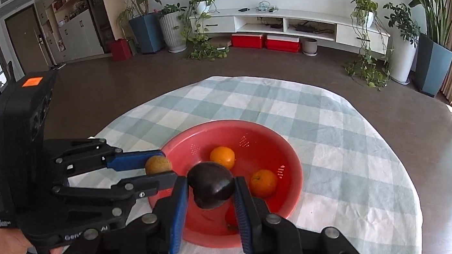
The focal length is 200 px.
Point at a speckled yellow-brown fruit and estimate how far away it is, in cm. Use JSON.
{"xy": [157, 163], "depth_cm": 18.0}
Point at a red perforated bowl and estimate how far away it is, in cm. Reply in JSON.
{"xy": [258, 148], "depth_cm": 29.5}
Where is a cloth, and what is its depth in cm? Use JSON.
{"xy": [358, 187], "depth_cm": 23.2}
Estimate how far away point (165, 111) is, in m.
0.46
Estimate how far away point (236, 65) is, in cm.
174.8
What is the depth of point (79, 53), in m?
3.34
